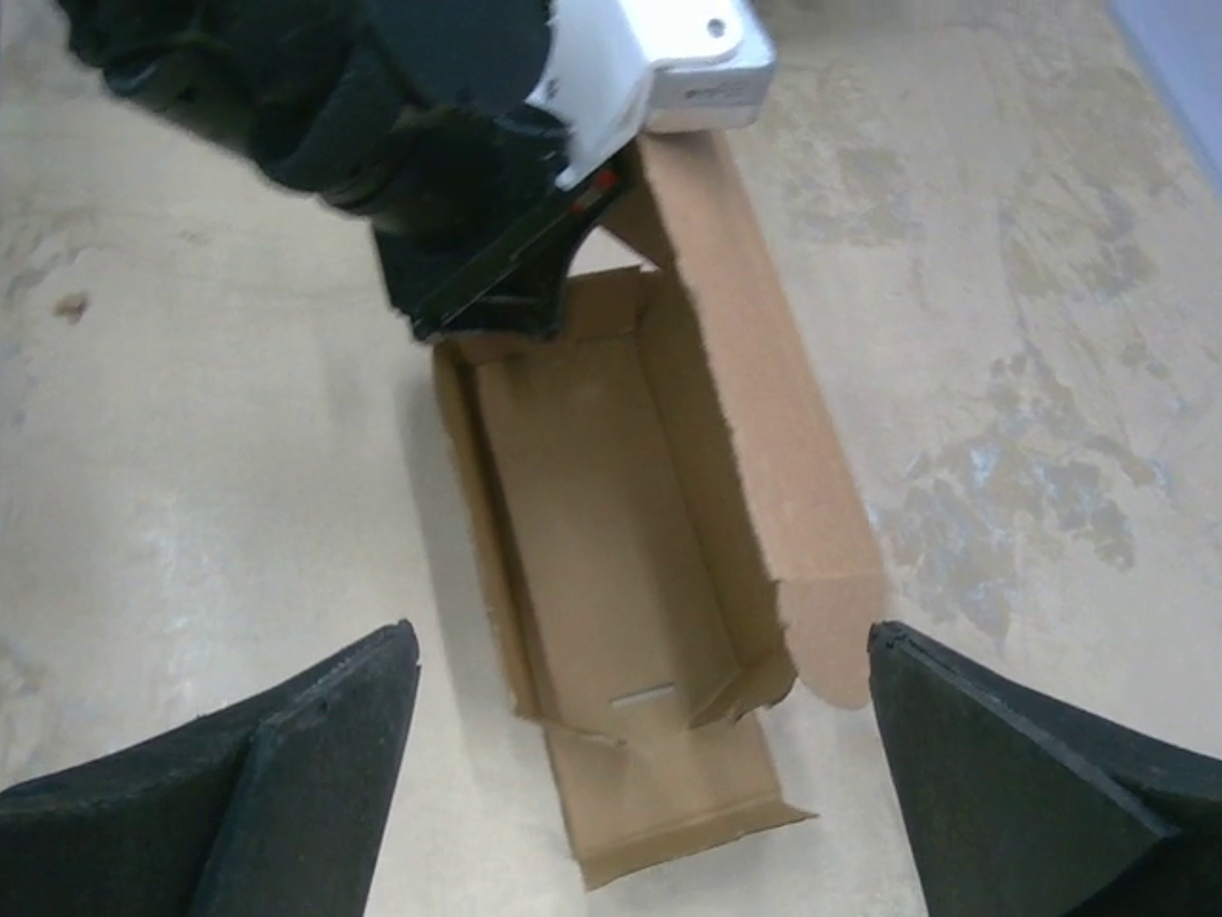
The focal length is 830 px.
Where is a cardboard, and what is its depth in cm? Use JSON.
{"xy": [682, 562], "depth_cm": 38.0}
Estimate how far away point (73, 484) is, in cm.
35.4
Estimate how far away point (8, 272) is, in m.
0.387
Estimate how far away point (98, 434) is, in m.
0.363
